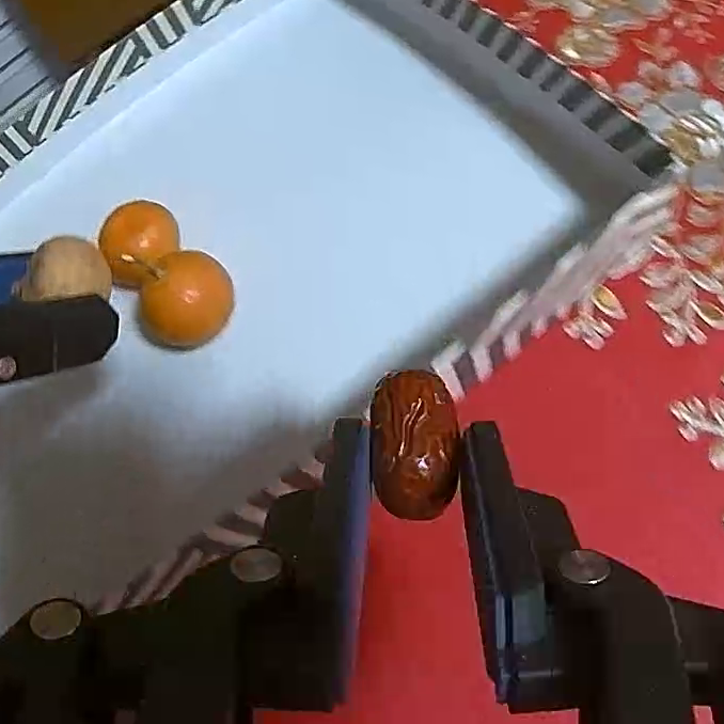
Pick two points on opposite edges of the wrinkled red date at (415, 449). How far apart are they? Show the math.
Physical size: about 2.9 cm
Edge pixels: (410, 369), (421, 522)
Apparent size = sqrt((421 - 410)^2 + (522 - 369)^2) = 153 px
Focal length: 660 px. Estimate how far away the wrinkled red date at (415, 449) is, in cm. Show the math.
Depth = focal length * physical size / apparent size = 660 * 2.9 / 153 = 12.5 cm
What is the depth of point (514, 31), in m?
0.224
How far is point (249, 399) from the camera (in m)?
0.216
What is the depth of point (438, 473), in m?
0.113
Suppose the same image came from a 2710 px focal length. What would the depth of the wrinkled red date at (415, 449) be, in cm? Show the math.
Depth = focal length * physical size / apparent size = 2710 * 2.9 / 153 = 51.4 cm
